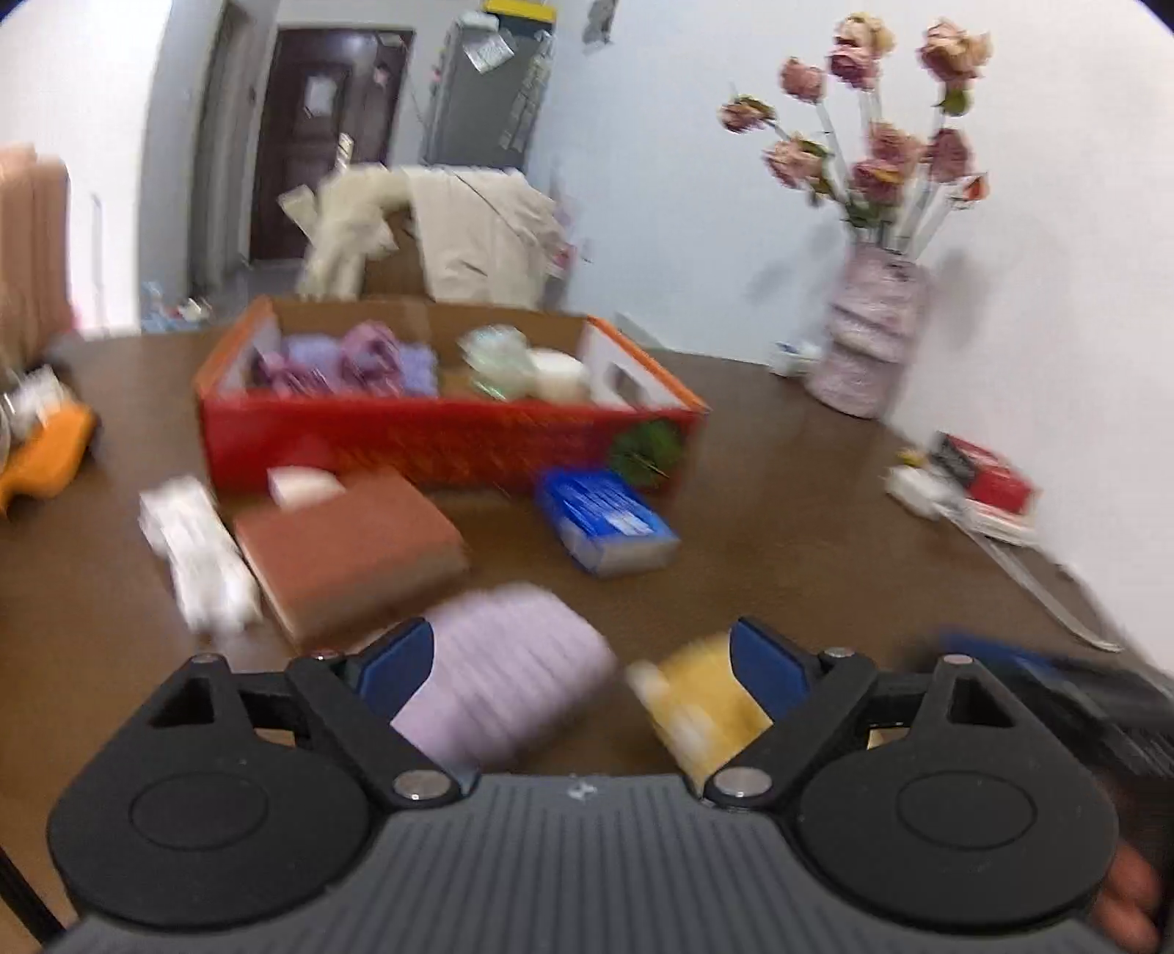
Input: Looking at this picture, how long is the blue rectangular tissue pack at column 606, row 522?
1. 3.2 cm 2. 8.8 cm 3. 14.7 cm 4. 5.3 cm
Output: 2
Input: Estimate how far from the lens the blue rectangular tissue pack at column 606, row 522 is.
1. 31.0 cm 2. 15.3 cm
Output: 1
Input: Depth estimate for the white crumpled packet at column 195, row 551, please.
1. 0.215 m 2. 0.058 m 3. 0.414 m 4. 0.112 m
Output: 1
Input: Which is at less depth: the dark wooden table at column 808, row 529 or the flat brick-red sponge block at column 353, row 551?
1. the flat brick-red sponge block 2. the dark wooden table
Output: 1
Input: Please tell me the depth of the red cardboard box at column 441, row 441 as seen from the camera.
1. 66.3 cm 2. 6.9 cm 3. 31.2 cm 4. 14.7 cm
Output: 3
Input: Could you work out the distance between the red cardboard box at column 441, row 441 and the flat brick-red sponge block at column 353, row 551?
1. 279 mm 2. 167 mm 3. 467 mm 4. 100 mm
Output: 4
